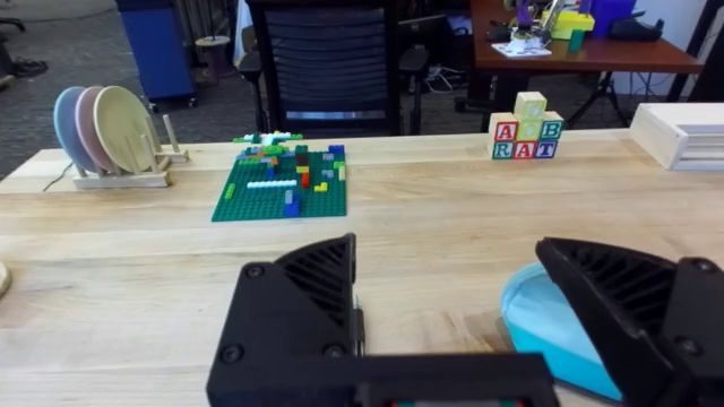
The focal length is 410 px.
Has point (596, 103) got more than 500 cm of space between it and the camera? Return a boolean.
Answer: false
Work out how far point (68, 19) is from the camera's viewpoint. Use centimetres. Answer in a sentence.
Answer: The camera is separated from point (68, 19) by 590.0 cm.
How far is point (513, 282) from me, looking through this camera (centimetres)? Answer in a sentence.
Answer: Seen from the camera, point (513, 282) lies at a depth of 32.5 cm.
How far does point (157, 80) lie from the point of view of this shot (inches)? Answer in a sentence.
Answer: The distance between the lens and point (157, 80) is 124.3 in.
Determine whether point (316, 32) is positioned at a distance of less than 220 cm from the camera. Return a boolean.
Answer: true
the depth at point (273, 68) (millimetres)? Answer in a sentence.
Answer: From the viewpoint of this photo, point (273, 68) is 1413 mm away.
